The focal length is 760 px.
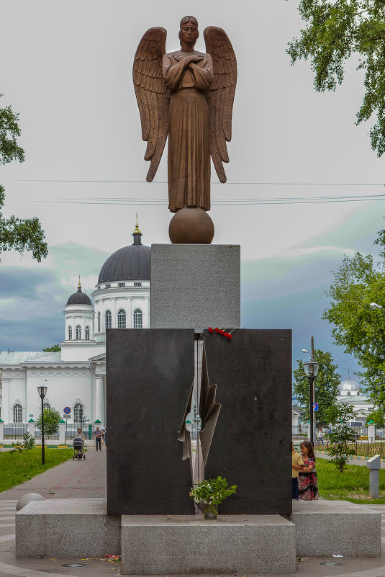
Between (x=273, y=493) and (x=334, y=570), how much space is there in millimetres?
1137

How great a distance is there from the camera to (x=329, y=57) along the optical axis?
62.4 ft

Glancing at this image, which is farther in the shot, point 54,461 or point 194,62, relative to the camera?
point 54,461

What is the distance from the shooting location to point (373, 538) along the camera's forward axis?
875cm

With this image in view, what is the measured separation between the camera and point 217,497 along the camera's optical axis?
8.27 meters

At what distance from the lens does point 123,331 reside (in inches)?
348

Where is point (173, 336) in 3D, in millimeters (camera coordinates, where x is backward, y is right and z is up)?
(-8938, -219, -555)

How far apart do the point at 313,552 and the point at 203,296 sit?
3300 millimetres

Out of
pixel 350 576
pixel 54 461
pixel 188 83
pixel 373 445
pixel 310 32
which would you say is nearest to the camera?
pixel 350 576

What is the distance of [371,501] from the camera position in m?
16.1

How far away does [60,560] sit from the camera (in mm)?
8438

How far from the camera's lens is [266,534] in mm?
7898

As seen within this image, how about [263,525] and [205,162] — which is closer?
[263,525]

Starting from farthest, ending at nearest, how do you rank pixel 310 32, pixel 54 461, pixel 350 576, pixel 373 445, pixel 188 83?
pixel 373 445, pixel 54 461, pixel 310 32, pixel 188 83, pixel 350 576

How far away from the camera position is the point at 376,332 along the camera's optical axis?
3291cm

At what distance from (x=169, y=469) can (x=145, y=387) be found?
96 centimetres

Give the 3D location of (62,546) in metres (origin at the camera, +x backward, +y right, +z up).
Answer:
(-8.52, -1.44, -2.87)

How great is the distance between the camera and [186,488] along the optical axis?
870cm

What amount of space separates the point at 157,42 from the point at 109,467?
18.4ft

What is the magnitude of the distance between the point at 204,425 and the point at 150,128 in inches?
162

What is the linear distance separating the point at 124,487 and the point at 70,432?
56880mm

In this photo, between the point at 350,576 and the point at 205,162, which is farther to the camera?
the point at 205,162

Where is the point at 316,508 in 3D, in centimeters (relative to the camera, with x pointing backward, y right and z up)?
(-923, 150, -265)
